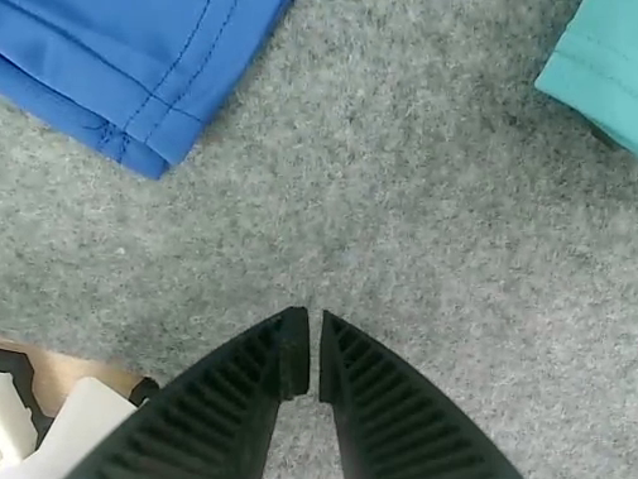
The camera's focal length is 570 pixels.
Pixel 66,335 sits 8 inches from the camera.
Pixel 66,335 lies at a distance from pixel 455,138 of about 6 inches.
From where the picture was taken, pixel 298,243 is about 8 inches away.
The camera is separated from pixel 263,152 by 7 inches.
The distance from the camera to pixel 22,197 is 7 inches.
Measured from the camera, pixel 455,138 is 8 inches away.
